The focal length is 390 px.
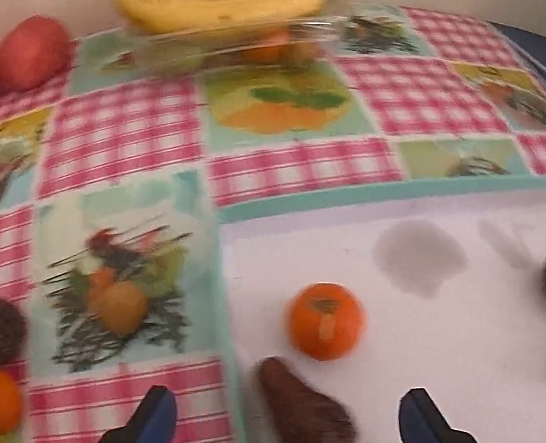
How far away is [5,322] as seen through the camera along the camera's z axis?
0.539ft

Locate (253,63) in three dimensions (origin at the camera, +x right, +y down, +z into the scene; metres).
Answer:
(-0.017, -0.138, 0.314)

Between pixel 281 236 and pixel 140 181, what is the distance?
3.92 inches

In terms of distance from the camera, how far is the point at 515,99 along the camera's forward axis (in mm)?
316

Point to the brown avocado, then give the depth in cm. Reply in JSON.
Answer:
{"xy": [306, 425], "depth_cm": 13.9}

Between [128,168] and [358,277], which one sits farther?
[128,168]

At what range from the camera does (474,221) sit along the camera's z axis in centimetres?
23.0

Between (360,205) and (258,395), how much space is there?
0.384ft

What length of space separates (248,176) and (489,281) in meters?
0.162

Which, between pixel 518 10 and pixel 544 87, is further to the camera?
pixel 518 10

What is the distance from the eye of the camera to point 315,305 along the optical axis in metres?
0.164

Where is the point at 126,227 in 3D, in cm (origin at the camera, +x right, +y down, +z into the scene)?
(-8.9, 0.2, 22.3)

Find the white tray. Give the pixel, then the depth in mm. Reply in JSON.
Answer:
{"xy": [498, 249], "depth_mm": 219}

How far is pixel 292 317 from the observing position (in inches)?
6.65

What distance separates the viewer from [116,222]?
0.738 ft

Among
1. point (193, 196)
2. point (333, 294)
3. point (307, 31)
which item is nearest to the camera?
point (333, 294)

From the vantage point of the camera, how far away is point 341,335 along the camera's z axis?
0.159 m

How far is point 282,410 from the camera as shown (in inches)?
5.72

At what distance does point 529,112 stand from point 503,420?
0.283 m
